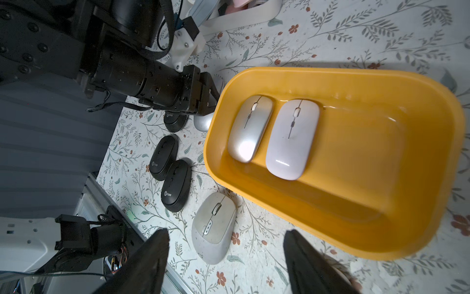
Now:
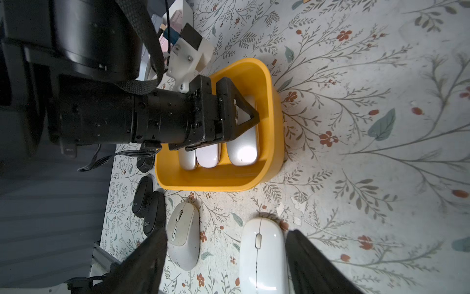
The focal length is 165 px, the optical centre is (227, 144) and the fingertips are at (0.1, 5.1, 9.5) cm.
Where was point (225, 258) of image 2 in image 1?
[260, 275]
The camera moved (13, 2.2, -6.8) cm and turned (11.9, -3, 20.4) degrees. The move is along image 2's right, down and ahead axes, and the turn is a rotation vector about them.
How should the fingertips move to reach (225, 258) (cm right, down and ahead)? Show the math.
Match in image 1: (260, 275)
Lens distortion: small
Corrected for the turn = (260, 275) rotated by (-11.9, 3, -20.4) degrees = (338, 318)
Disparity in x = 338 - 225 = 113 px
Pixels from centre = 338 - 227 = 111 px
Depth = (focal length * move right - pixels from centre * move ahead) / disparity = (165 * 13 - 111 * (-6.8)) / 113 = (2145 - (-754.8)) / 113 = 2899.8 / 113 = 25.7 cm
Right of the camera ≈ -0.3 cm
Down from the camera ≈ 16.6 cm
Offset = (right, down, depth) - fingertips = (-0.3, 16.6, 25.7) - (0.1, 5.1, 9.5) = (-0.4, 11.5, 16.2) cm
Between the fingers? no
